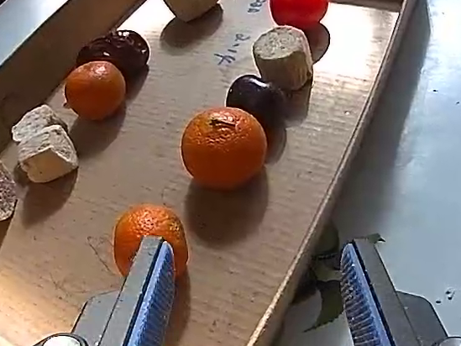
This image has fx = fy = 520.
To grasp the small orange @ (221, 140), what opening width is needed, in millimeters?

The estimated width of the small orange @ (221, 140) is 35mm.

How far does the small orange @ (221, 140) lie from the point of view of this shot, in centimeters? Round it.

The small orange @ (221, 140) has a depth from the camera of 20cm.

